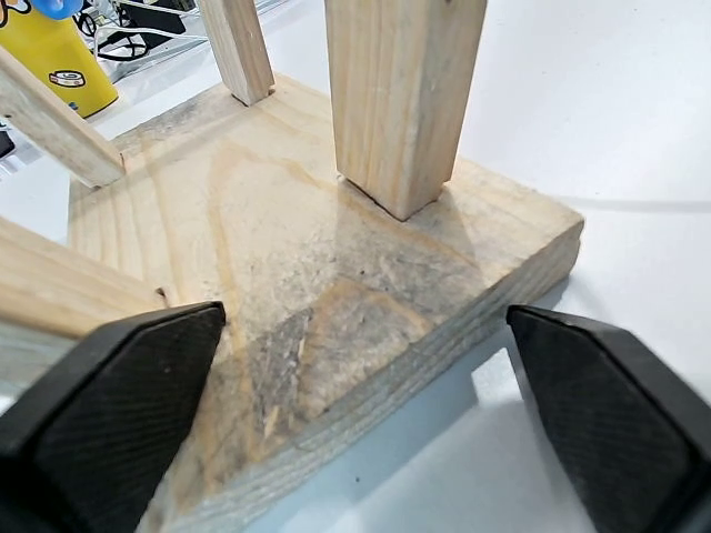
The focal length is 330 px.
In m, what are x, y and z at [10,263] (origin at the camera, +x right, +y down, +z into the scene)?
(-0.073, -0.005, 0.069)

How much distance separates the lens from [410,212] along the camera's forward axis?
4.08 inches

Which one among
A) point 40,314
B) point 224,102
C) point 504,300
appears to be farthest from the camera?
point 224,102

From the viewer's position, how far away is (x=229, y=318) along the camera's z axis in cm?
9.9

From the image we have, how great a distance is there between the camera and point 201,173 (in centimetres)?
15.4

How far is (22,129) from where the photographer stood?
16.3cm

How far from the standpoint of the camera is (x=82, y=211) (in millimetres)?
161

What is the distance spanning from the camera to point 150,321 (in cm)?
6.9

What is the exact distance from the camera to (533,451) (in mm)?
86

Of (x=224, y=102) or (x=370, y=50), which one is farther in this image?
(x=224, y=102)

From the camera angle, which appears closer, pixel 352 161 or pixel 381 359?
pixel 381 359

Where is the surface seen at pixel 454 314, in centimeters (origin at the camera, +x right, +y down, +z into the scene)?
(2.4, 0.7, 8.7)

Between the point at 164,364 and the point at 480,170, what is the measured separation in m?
0.108

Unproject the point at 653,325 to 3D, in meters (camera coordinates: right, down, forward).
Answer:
(0.085, 0.011, 0.098)

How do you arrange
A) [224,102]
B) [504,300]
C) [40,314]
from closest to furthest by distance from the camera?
[40,314]
[504,300]
[224,102]

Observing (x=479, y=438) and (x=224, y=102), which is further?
(x=224, y=102)

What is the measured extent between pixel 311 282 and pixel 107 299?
0.052 metres

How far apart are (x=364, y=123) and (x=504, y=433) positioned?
0.095 metres

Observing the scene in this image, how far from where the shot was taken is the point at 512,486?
82mm

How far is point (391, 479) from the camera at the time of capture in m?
0.089

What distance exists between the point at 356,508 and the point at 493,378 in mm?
52

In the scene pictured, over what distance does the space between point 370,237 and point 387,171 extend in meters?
0.020

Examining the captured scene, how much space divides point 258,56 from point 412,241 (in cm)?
16.0
